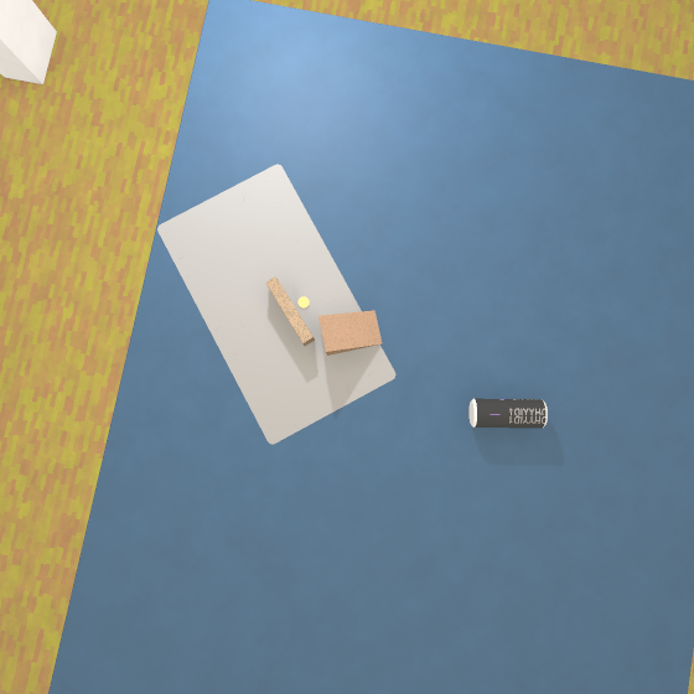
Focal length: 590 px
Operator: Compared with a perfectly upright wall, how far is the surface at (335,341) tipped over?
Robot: roughly 54°
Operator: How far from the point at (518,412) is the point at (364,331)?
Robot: roughly 0.317 metres
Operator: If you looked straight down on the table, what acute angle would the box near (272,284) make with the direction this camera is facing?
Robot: roughly 31°
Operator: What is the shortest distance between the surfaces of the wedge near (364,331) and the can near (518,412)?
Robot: roughly 0.197 metres
